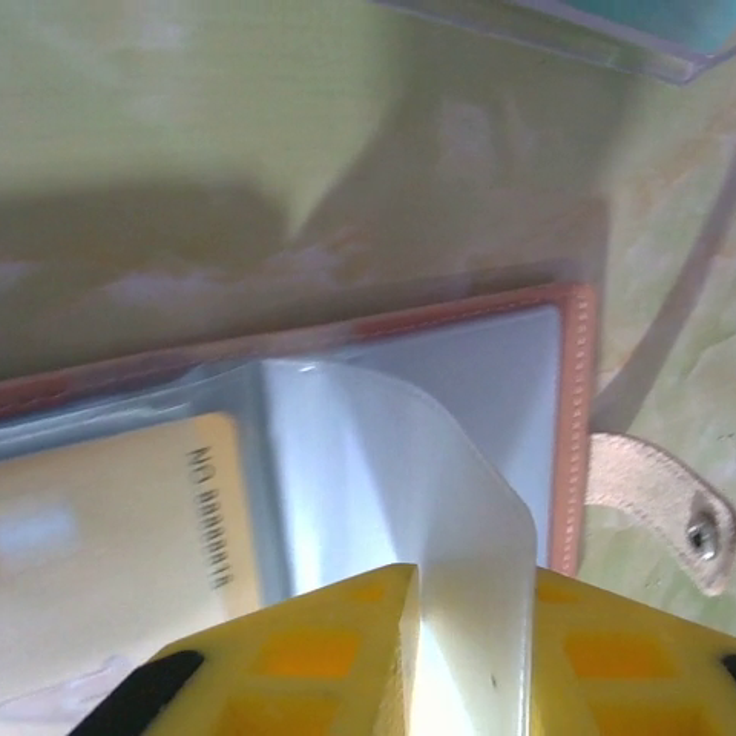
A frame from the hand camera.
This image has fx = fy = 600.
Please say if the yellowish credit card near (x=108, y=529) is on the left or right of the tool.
Left
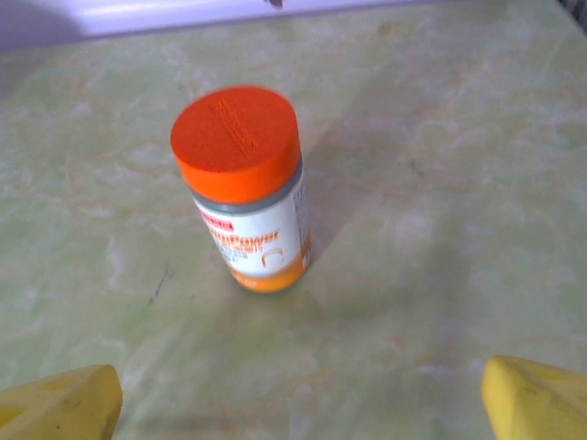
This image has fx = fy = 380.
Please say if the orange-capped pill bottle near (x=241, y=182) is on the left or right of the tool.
Left
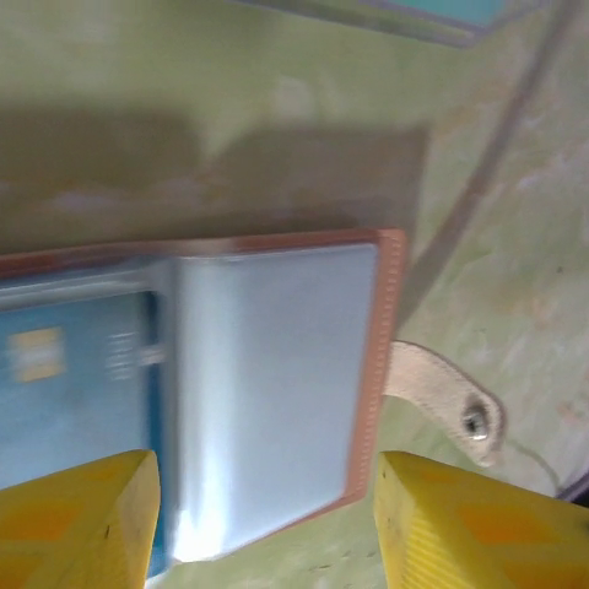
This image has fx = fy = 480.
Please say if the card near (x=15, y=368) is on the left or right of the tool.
Left
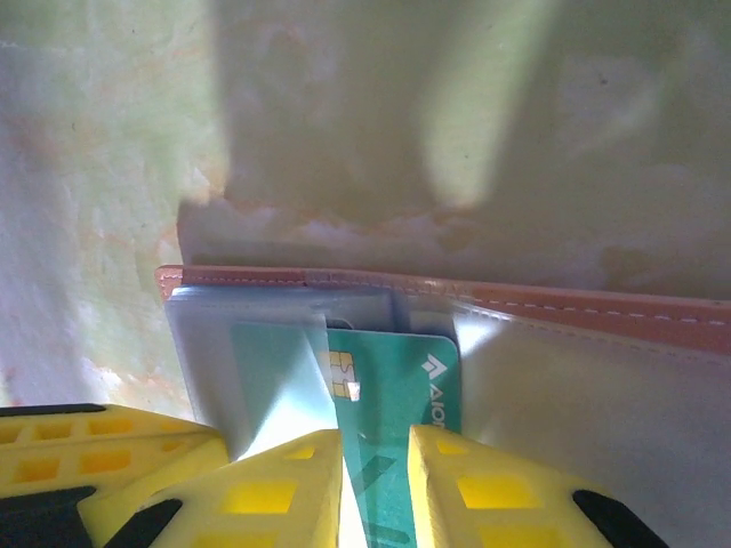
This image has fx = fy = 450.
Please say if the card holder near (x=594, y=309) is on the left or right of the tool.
Right
